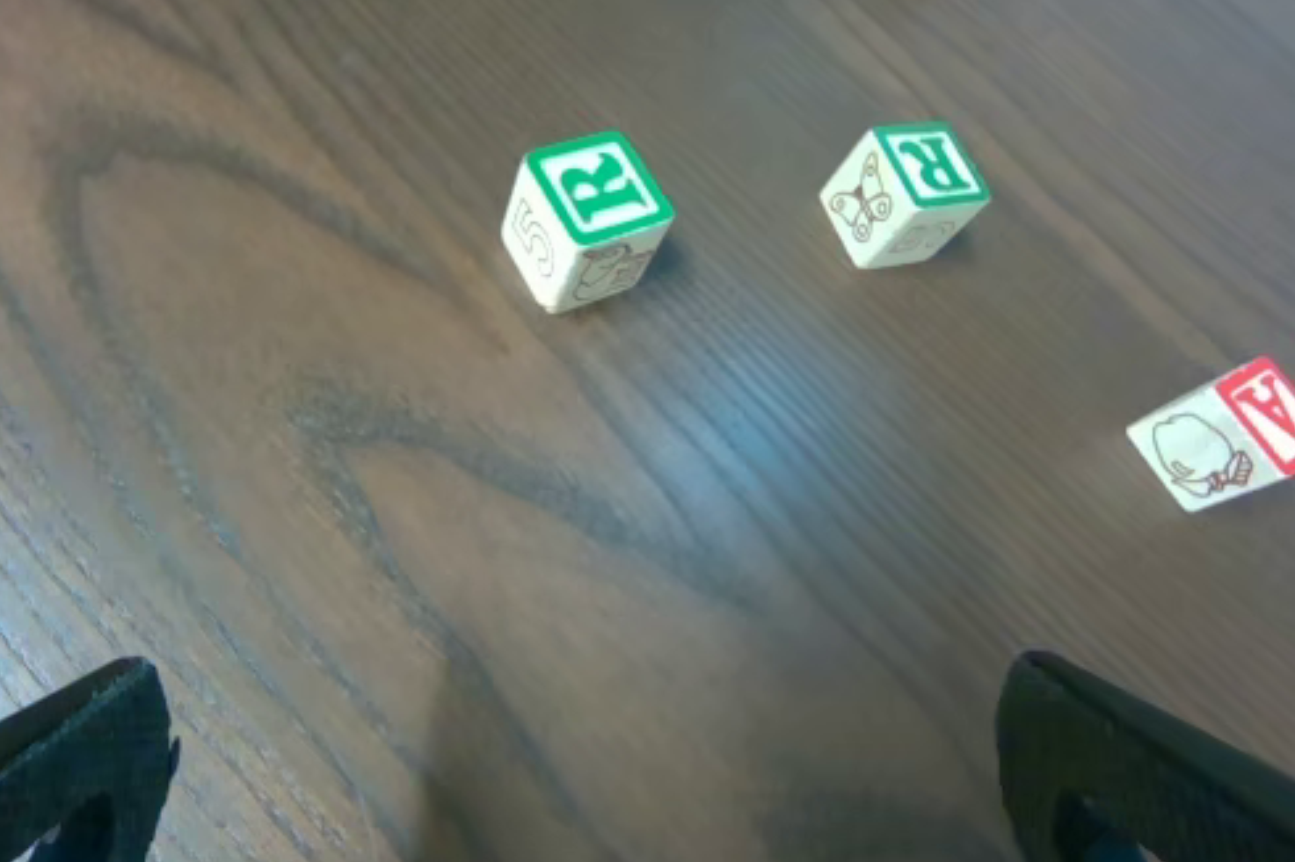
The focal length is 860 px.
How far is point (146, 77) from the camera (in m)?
0.224
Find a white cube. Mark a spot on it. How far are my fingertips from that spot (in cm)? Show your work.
Where the fingertips would meet: pixel (568, 726), depth ≈ 9.5 cm
White cube: pixel (1238, 438), depth ≈ 23.0 cm
Forward = object depth − fingertip depth = 23.0 − 9.5 = 13.5 cm
Right of the fingertips ≈ 18.2 cm
Down from the fingertips ≈ -2.8 cm
Straight-line distance = √(forward² + right² + down²) = √(13.5² + 18.2² + (-2.8)²) = 22.8 cm
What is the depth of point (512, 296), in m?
0.223
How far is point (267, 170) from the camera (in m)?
0.221
